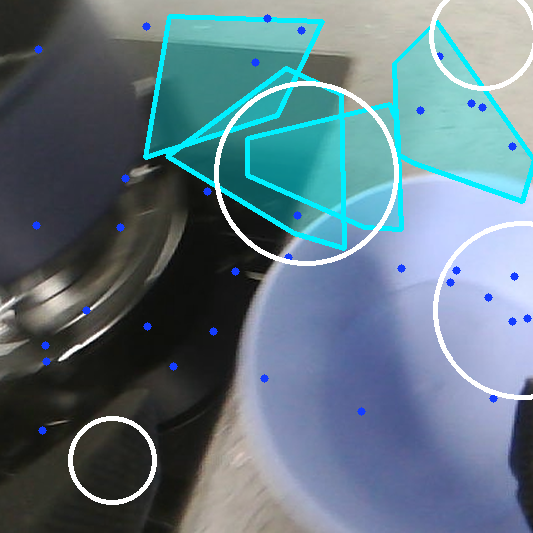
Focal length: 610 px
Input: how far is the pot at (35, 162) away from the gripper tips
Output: 18.2cm
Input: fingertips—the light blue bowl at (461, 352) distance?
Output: 17.5cm
